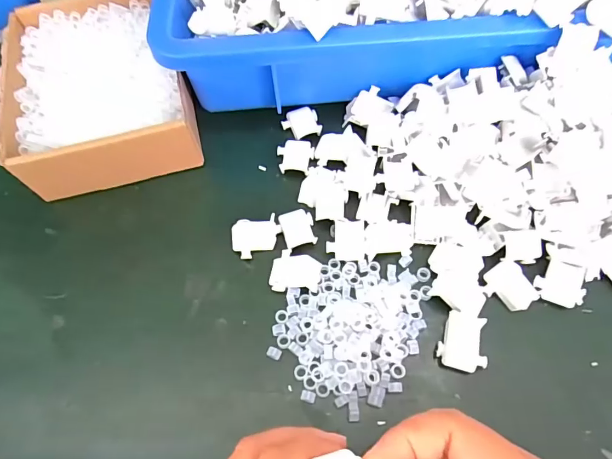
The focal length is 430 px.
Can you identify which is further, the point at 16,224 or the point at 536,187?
the point at 16,224

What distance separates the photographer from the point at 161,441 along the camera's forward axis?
0.855ft

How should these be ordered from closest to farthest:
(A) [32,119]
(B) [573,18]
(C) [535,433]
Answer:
(C) [535,433], (B) [573,18], (A) [32,119]

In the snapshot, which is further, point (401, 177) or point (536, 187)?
point (401, 177)

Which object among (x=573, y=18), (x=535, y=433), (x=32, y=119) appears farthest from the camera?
(x=32, y=119)

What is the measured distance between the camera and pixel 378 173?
12.74 inches

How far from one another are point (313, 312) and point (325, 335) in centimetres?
1.8

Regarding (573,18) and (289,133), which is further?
(289,133)

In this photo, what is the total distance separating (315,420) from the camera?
0.858 feet

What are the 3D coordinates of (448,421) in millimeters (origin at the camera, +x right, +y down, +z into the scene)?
(61, 82, 187)

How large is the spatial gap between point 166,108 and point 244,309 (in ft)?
0.539

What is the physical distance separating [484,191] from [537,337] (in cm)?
10.1

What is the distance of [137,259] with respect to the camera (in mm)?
316

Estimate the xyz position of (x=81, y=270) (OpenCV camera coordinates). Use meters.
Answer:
(-0.162, 0.030, 0.311)

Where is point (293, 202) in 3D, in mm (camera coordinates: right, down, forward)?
(-9, -20, 333)

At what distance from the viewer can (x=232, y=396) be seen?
0.271 meters

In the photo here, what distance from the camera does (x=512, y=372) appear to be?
27.0 centimetres

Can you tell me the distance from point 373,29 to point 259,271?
18.5 cm

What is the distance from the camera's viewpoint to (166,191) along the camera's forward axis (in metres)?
0.344

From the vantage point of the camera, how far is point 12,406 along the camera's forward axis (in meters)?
0.271

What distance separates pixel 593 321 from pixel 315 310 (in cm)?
17.9

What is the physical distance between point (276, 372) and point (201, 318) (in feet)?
0.207

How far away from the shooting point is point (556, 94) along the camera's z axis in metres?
0.294
